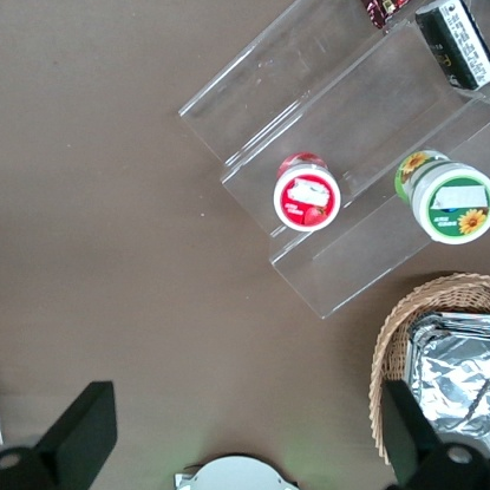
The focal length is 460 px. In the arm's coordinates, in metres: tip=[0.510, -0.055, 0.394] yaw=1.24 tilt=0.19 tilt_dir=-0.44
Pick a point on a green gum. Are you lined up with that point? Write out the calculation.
Green gum: pixel (453, 201)
Spot straight below the gripper: (273, 205)
Offset right in the image ≈ 0.124 m
Offset up in the image ≈ 0.018 m
Image right, in the arm's axes = (cos(yaw), sin(yaw)) = (cos(1.24), sin(1.24)) = (0.325, 0.946)
Image up, in the arm's axes = (-sin(yaw), cos(yaw)) = (-0.946, 0.325)
Move = offset right * image right + offset up * image up = 0.124 * (0.325, 0.946) + 0.018 * (-0.946, 0.325) = (0.023, 0.123) m
Goal = tip + move = (0.510, -0.055) + (0.023, 0.123) = (0.533, 0.068) m
Length of the move = sqrt(0.023^2 + 0.123^2) = 0.125 m
Lined up (within 0.02 m)? 0.125 >= 0.02, so no
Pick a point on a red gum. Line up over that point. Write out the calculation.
Red gum: pixel (306, 194)
Spot straight below the gripper: (273, 205)
Offset right in the image ≈ 0.026 m
Offset up in the image ≈ 0.009 m
Image right, in the arm's axes = (cos(yaw), sin(yaw)) = (cos(1.24), sin(1.24)) = (0.325, 0.946)
Image up, in the arm's axes = (-sin(yaw), cos(yaw)) = (-0.946, 0.325)
Move = offset right * image right + offset up * image up = 0.026 * (0.325, 0.946) + 0.009 * (-0.946, 0.325) = (0.000, 0.028) m
Goal = tip + move = (0.510, -0.055) + (0.000, 0.028) = (0.510, -0.027) m
Length of the move = sqrt(0.000^2 + 0.028^2) = 0.028 m
Lined up already (within 0.02 m)? 0.028 >= 0.02, so no
